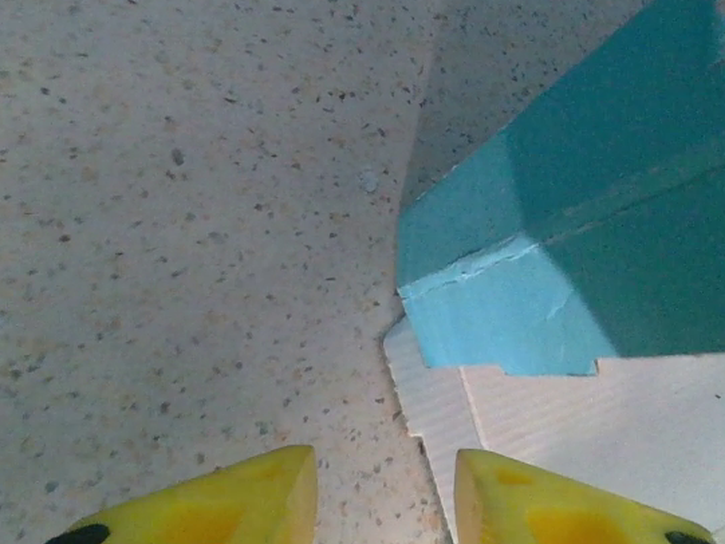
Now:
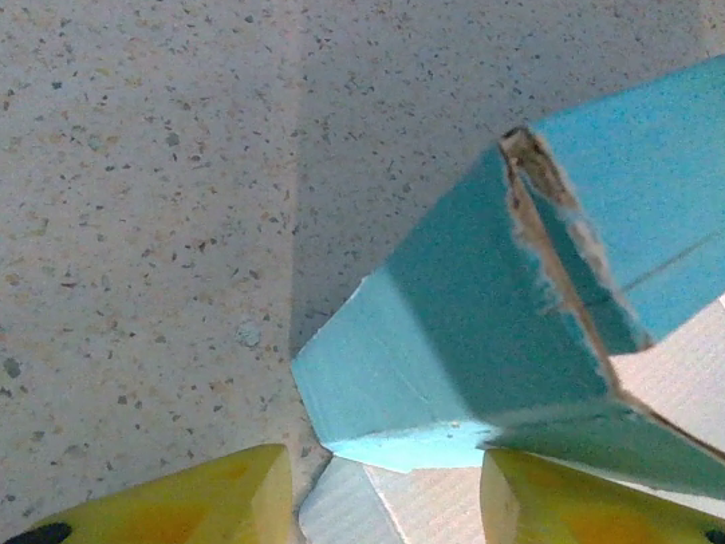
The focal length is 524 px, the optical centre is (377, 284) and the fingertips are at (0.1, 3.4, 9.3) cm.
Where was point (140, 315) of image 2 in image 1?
[282, 141]
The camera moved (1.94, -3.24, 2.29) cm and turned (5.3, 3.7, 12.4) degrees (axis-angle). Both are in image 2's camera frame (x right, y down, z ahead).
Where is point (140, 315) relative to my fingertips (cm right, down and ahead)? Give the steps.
Same point in image 1: (282, 141)
Lens distortion: small
Without the rotation = (282, 141) rotated by (-5.3, -3.7, -12.4) degrees = (226, 217)
Disparity in y = 217 - 315 = -98 px
Pixels from centre = 217 - 284 = -67 px
Depth = (focal length * move down - pixels from centre * move ahead) / disparity = (524 * (-3.24) - (-67) * 2.29) / (-98) = (-1697.76 - (-153.43)) / (-98) = -1544.33 / (-98) = 15.8 cm
Right of the camera = (x - centre x) * depth / focal length = (140 - 377) * 15.8 / 524 = -7.1 cm
Down from the camera = (y - centre y) * depth / focal length = (315 - 284) * 15.8 / 524 = 0.9 cm
From the fingertips = (right, down, depth) - fingertips = (-7.1, 0.9, 15.8) - (0.1, 3.4, 9.3) = (-7.2, -2.5, 6.5) cm
Between the fingers? no
